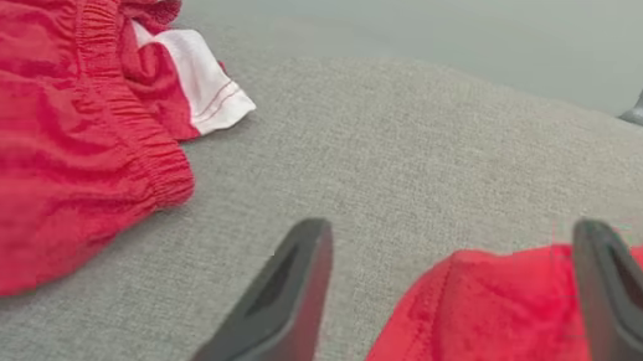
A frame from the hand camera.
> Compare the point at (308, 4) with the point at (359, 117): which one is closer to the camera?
The point at (359, 117).
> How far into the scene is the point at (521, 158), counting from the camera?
Approximately 0.318 m.
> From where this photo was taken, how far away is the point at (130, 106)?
0.255 m from the camera.
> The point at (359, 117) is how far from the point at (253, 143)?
Somewhere around 0.063 m.
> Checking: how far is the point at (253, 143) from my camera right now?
Depth: 0.290 m.
